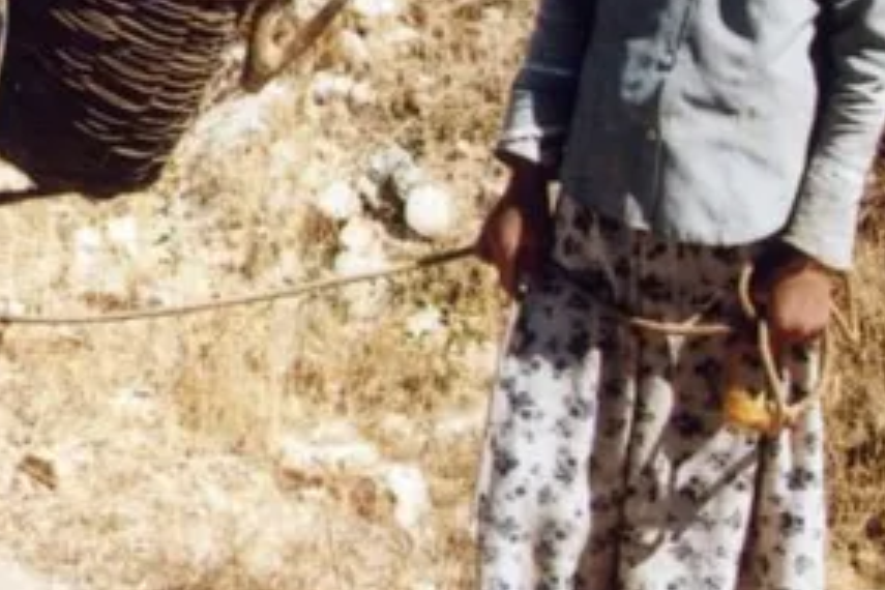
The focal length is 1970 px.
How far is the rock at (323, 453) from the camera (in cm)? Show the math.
Opposite edges: (277, 462), (378, 449)
Real size ≈ 22.0 cm
Apparent size = √((378 - 277)² + (462 - 449)²) = 102 px
Distance from the camera = focal length × real size / apparent size = 1970 × 22.0 / 102 = 424.9 cm
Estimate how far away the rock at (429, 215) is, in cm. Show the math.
Opposite edges: (430, 181), (430, 241)
Real size ≈ 15.5 cm
Apparent size = 241 - 181 = 60 px
Distance from the camera = focal length × real size / apparent size = 1970 × 15.5 / 60 = 508.9 cm
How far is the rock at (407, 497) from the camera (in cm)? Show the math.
Opposite edges: (406, 463), (406, 531)
Real size ≈ 14.0 cm
Apparent size = 531 - 463 = 68 px
Distance from the camera = focal length × real size / apparent size = 1970 × 14.0 / 68 = 405.6 cm
